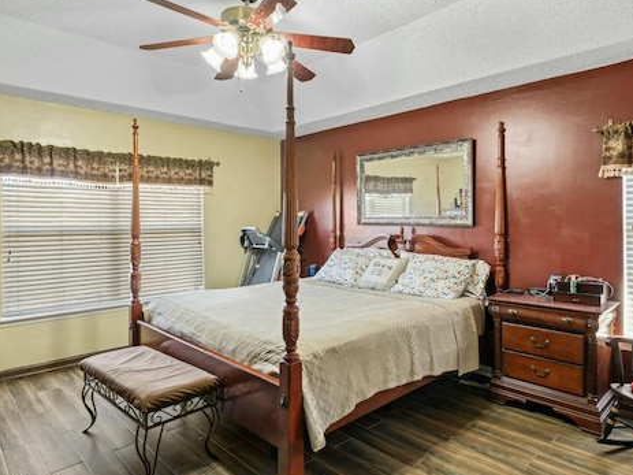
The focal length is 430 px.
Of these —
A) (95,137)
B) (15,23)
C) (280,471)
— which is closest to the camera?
(280,471)

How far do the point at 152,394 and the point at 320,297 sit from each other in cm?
164

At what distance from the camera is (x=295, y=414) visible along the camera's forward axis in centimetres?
212

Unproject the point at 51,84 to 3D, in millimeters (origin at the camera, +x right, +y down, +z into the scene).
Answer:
(-2231, -1303, 3778)

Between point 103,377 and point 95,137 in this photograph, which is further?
point 95,137

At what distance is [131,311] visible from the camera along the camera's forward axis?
3.64 m

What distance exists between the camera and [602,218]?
9.97 feet

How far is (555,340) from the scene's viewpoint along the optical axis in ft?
9.43

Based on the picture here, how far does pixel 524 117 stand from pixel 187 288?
3967 millimetres

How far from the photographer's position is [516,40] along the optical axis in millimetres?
2941

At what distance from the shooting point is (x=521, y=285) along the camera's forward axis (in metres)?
3.53

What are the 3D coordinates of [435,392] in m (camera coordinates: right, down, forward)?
(0.98, 1.25, 3.52)

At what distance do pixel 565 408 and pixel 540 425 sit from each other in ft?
0.65

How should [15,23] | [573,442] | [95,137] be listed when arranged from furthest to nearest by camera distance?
[95,137], [15,23], [573,442]

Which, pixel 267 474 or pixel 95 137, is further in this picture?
pixel 95 137

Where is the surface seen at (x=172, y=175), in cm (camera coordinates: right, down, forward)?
(-157, -69, 487)

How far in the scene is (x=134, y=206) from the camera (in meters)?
3.87

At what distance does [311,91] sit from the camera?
4.57 m

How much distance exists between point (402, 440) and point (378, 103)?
2893 mm

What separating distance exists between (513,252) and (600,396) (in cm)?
124

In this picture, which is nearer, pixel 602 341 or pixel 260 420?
pixel 260 420

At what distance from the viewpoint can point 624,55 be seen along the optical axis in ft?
9.15

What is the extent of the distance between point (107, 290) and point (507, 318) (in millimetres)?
3831
